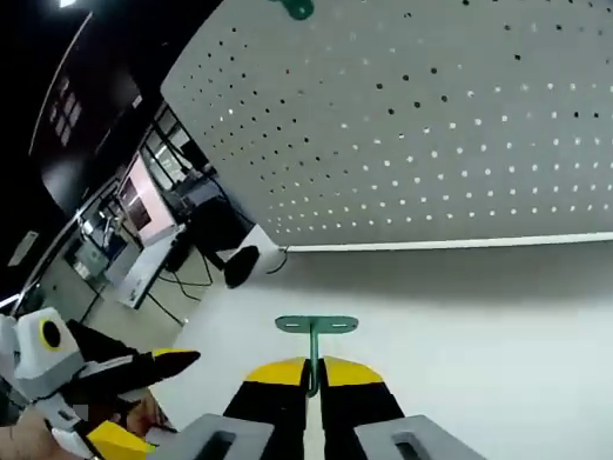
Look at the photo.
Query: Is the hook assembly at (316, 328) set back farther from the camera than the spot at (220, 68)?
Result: no
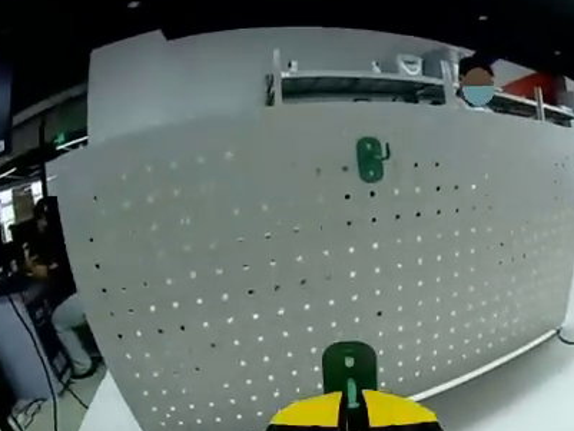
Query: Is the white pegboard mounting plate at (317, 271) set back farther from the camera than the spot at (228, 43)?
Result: no
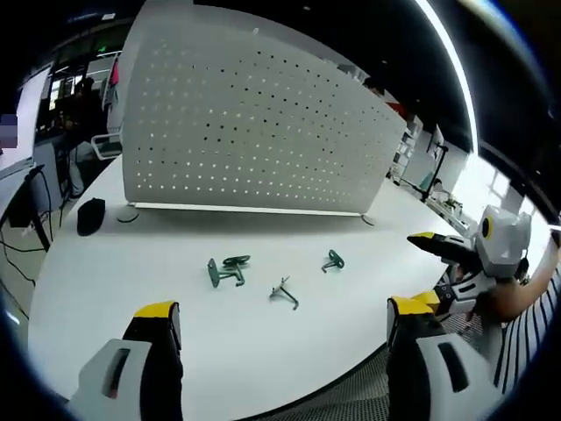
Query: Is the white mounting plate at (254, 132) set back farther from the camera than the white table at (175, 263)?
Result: yes
